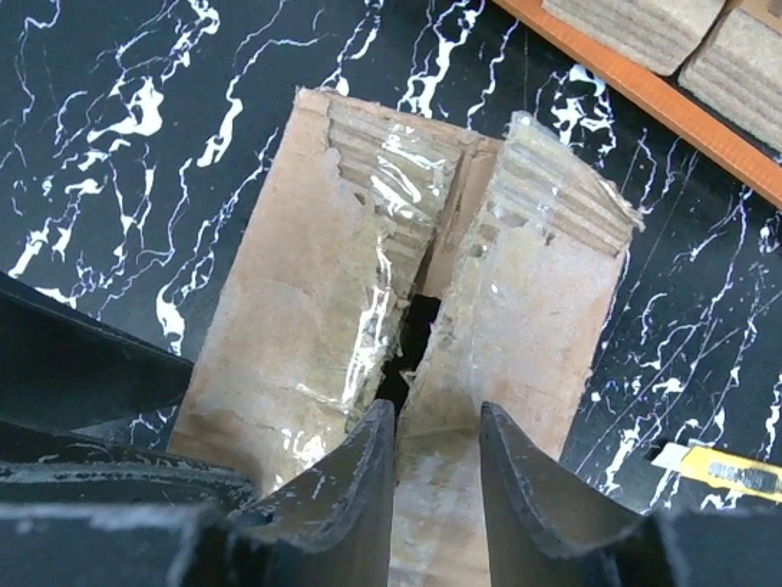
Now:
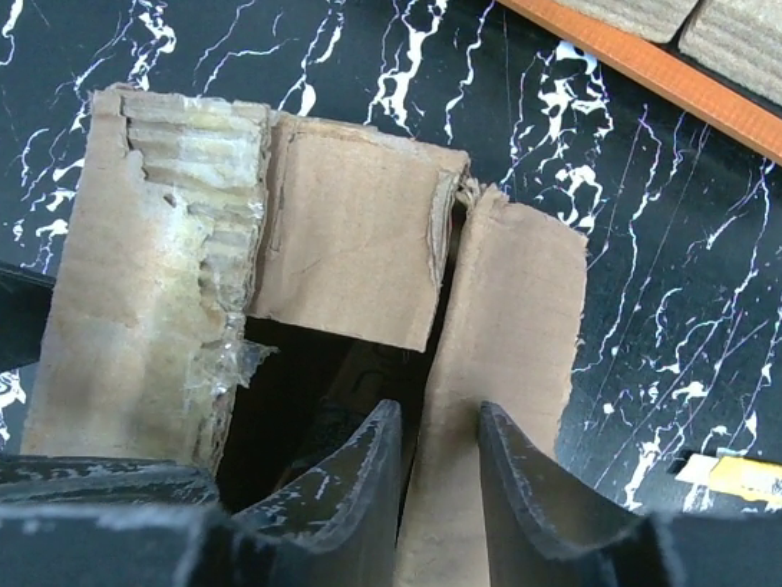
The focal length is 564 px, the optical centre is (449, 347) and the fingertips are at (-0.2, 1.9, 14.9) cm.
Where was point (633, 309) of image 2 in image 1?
[623, 309]
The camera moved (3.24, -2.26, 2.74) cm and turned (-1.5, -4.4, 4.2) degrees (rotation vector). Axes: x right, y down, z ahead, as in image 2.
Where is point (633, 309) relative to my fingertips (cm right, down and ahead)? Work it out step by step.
Match in image 1: (623, 309)
Lens distortion: small
Without the rotation = (623, 309) rotated by (1.5, 4.4, -4.2) degrees = (668, 278)
Shift in x = 668 − 633 = 35 px
Pixels from centre = 668 − 449 = 219 px
Depth = (focal length × move right − pixels from centre × move ahead) ÷ shift = (564 × 3.24 − 219 × 2.74) ÷ 35 = (1827.36 − 600.06) ÷ 35 = 1227.3 ÷ 35 = 35.1 cm
Right of the camera = (x − centre x) × depth ÷ focal length = (633 − 449) × 35.1 ÷ 564 = 11.5 cm
Down from the camera = (y − centre y) × depth ÷ focal length = (309 − 347) × 35.1 ÷ 564 = -2.4 cm
From the fingertips = (right, down, depth) − fingertips = (11.5, -2.4, 35.1) − (-0.2, 1.9, 14.9) = (11.7, -4.3, 20.2) cm
Would the fingertips close on that exact spot? no
